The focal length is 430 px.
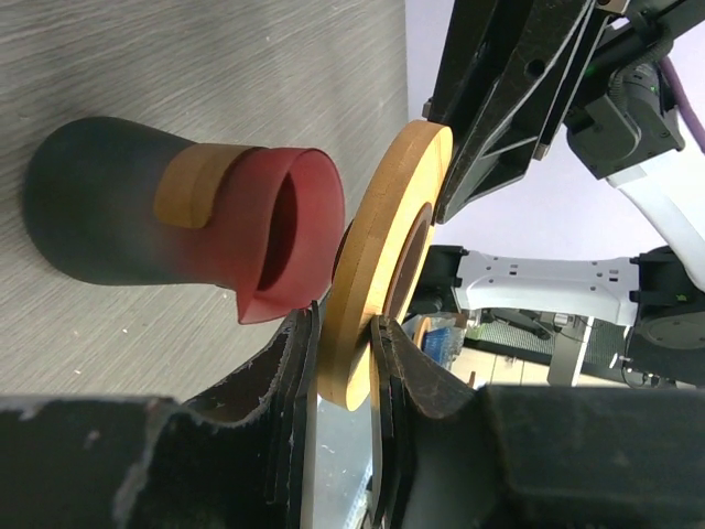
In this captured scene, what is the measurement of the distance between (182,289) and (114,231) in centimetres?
11.9

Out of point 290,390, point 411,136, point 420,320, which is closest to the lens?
point 290,390

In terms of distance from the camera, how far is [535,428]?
0.032 metres

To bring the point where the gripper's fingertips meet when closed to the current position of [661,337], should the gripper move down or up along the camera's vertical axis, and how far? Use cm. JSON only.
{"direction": "down", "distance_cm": 5.6}

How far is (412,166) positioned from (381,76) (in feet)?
1.683

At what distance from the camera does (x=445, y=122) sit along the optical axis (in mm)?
208

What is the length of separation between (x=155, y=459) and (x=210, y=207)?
5.87 inches

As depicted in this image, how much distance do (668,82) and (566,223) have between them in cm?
50.4

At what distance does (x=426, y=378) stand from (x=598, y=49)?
29.4 cm

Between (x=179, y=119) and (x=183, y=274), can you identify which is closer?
(x=183, y=274)

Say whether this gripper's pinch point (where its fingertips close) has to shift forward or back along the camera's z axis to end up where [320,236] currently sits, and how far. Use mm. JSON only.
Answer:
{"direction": "forward", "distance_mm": 77}

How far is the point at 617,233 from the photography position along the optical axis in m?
0.753

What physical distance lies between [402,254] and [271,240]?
0.098 m

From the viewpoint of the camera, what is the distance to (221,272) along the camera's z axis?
0.171 metres

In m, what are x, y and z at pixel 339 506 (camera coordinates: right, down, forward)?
(-0.023, 0.399, 0.715)

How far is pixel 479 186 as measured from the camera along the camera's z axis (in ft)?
0.758

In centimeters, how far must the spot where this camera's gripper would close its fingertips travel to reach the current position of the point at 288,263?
8.5

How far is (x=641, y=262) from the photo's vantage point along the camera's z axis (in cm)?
46.2

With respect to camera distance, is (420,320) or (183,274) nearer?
(183,274)

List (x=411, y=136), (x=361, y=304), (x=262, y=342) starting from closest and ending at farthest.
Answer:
(x=361, y=304)
(x=411, y=136)
(x=262, y=342)

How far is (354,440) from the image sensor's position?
727 mm

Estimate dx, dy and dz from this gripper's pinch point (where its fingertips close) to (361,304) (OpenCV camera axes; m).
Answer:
(0.006, -0.008, -0.028)

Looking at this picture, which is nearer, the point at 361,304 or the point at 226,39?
the point at 361,304

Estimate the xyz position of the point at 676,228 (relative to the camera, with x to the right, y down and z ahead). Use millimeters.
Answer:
(268, -32, 355)

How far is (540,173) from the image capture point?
756mm

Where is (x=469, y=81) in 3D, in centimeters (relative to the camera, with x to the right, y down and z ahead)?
(5.6, -9.0, 20.8)

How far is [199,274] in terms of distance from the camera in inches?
7.13
